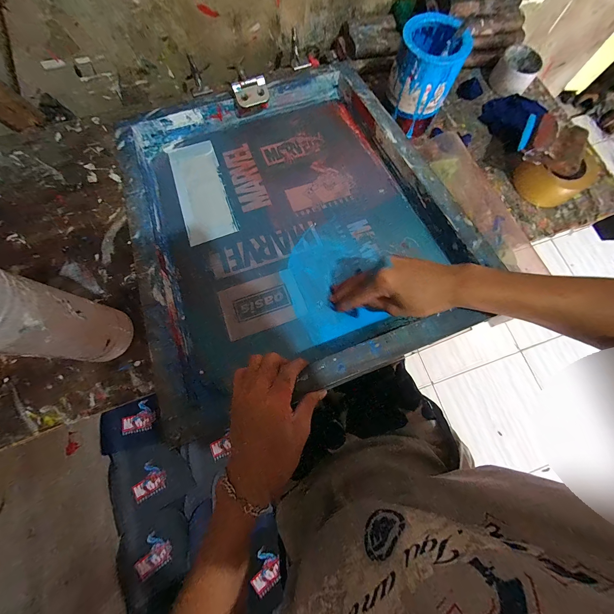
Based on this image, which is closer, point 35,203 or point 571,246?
point 35,203

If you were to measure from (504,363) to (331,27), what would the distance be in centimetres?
121.1

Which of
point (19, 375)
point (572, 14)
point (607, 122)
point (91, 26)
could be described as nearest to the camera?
point (19, 375)

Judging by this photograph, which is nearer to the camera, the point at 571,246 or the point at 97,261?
the point at 97,261

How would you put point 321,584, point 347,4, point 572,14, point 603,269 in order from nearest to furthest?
point 321,584, point 347,4, point 572,14, point 603,269

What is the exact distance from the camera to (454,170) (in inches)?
19.88

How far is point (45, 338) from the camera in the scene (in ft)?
0.952

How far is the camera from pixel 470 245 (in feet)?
1.198

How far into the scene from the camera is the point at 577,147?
1.457 ft

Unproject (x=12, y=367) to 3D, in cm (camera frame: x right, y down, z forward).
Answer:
(-44.5, 9.2, 40.5)

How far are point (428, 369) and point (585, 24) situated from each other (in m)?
1.162

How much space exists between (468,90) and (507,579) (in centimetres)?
79.6

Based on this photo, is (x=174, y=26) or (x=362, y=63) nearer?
(x=174, y=26)

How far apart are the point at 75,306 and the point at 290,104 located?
1.680 feet

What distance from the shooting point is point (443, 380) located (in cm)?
107.7

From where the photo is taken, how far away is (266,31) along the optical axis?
541 mm

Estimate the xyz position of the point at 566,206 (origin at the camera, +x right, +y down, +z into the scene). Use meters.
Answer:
(0.497, -0.192, 0.512)

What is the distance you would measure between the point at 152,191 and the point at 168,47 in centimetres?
30.7

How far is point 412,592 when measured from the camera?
209mm

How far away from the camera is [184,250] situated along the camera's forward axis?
16.23 inches

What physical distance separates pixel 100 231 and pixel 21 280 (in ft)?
0.820

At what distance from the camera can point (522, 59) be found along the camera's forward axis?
1.862 ft

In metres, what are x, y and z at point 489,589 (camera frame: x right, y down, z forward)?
(0.127, 0.197, 0.187)
